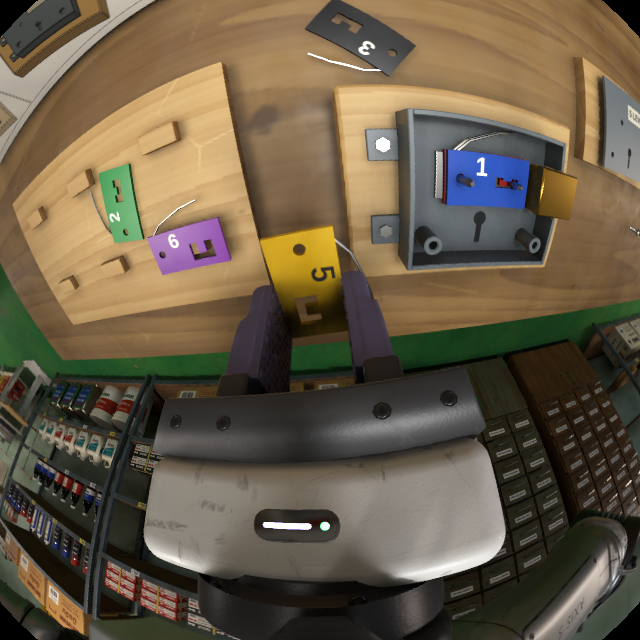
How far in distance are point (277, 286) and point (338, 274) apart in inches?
1.17

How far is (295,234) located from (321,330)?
5.6cm

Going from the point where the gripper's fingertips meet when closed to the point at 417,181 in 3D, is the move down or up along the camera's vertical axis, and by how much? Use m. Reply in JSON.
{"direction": "up", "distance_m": 0.070}

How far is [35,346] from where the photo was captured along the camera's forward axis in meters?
1.538

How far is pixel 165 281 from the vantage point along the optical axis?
185mm

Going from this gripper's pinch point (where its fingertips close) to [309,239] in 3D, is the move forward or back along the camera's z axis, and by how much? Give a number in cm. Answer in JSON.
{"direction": "back", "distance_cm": 2.5}

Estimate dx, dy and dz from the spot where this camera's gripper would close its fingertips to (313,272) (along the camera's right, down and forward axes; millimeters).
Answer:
(0, -15, -15)

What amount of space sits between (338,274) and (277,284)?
2.9 centimetres

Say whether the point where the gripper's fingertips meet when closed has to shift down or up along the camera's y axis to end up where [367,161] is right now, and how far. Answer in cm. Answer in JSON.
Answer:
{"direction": "up", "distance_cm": 7.8}

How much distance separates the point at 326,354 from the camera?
1.529 m

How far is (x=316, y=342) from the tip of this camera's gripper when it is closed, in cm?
11.8

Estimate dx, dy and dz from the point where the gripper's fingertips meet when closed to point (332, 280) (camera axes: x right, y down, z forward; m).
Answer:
(0.009, -0.012, -0.011)

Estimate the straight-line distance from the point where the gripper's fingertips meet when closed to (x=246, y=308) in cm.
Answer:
10.6

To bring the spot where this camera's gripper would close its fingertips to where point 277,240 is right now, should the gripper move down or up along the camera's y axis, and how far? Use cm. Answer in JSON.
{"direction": "up", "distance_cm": 2.8}

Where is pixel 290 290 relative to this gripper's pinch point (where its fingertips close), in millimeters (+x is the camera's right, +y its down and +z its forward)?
(-11, -8, -8)

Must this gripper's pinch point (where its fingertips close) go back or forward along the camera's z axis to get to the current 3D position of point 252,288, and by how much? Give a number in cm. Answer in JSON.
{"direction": "forward", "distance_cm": 6.2}

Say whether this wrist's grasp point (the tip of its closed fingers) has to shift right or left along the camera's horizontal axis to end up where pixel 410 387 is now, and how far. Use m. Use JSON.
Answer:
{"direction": "right", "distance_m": 0.027}

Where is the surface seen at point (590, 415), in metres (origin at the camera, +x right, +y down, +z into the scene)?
(1.857, 0.656, 0.965)

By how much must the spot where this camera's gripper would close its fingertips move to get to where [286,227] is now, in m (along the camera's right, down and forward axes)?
(-0.021, -0.058, 0.041)

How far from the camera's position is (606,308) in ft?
4.314
